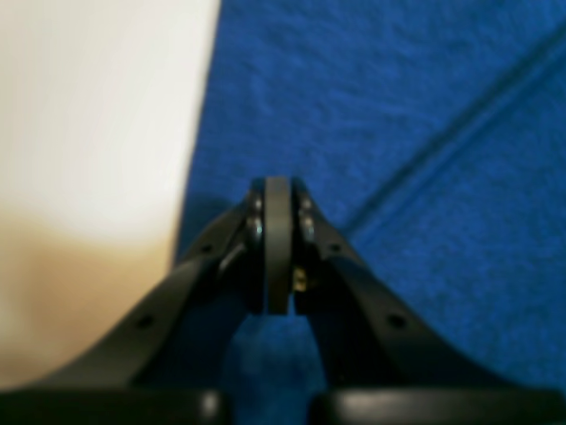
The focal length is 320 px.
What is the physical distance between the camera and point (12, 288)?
0.158 meters

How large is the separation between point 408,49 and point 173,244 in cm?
15.6

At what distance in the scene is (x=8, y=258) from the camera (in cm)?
16.1

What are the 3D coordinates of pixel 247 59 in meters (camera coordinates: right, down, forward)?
(-0.019, -0.083, 0.174)

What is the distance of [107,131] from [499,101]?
202mm

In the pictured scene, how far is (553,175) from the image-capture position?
15.3cm

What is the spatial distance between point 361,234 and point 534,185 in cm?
8.5

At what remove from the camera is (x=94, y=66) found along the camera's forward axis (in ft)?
0.595

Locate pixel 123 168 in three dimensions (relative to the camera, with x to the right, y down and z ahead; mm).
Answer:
(-83, -23, 165)

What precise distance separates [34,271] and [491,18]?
0.872 ft

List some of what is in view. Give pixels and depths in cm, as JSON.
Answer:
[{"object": "t-shirt", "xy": [422, 118], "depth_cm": 16.2}]

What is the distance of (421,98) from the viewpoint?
16.4 centimetres

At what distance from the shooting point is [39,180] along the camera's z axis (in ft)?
0.556

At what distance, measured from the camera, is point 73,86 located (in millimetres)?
180

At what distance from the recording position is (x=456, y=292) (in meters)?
0.148
